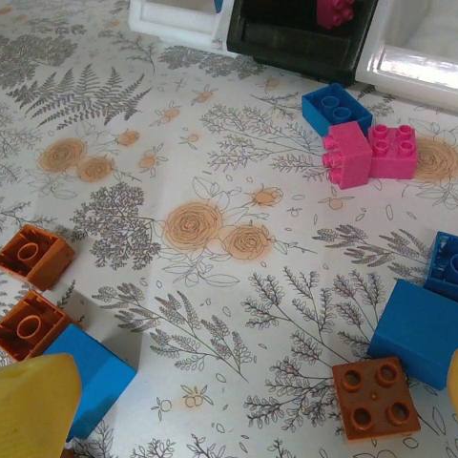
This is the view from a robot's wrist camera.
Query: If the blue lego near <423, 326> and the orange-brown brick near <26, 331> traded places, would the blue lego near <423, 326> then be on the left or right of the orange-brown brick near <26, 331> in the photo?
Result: left
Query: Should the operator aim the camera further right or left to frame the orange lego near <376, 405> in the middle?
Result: right
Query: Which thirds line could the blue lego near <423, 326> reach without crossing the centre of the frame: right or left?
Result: right
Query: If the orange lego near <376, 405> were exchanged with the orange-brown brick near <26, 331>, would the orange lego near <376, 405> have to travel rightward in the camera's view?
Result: no
